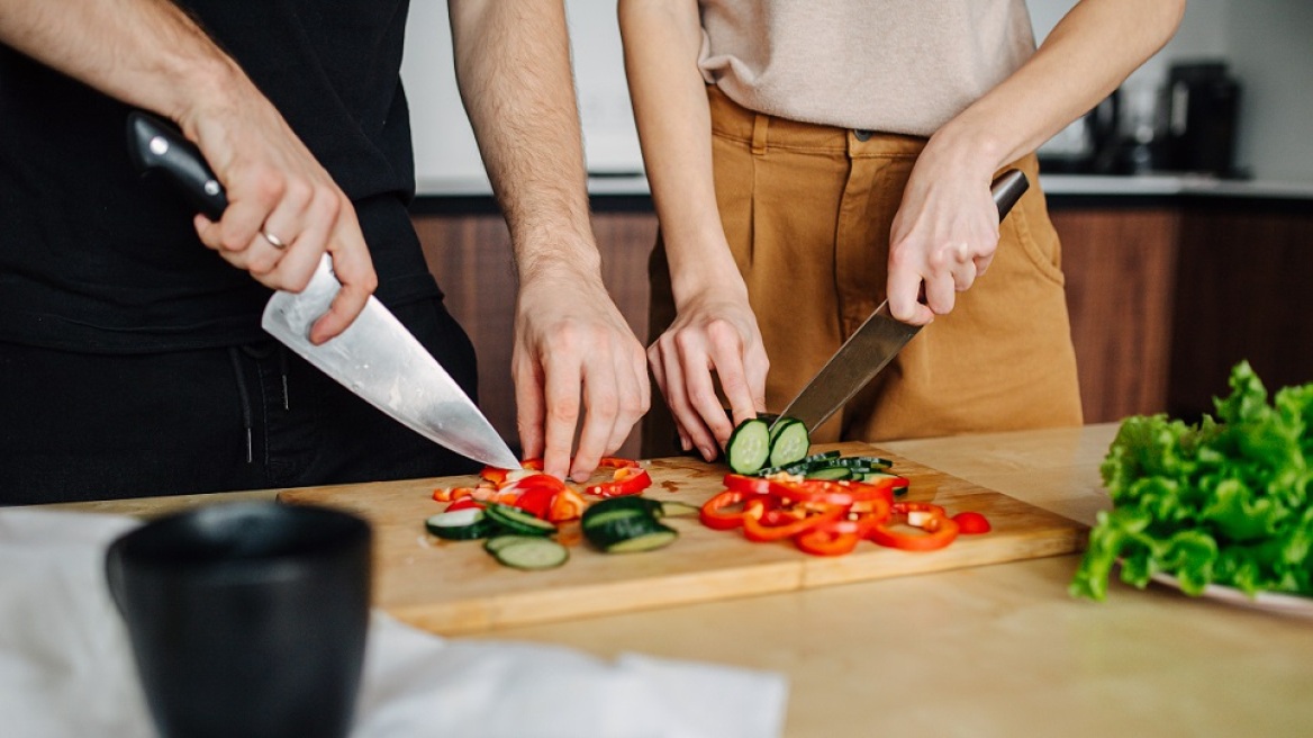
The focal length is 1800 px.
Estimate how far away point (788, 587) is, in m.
0.901
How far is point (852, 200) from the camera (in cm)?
127.8
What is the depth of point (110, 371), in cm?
109.7
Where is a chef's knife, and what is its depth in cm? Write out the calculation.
Location: (361, 343)
Edge pixels: (127, 125), (518, 466)
Apparent size = sqrt((518 - 127)^2 + (466 - 125)^2) = 519 px
True size: about 31.0 cm
Distance from the camera = focal length * true size / apparent size = 1800 * 31.0 / 519 = 107.5 cm
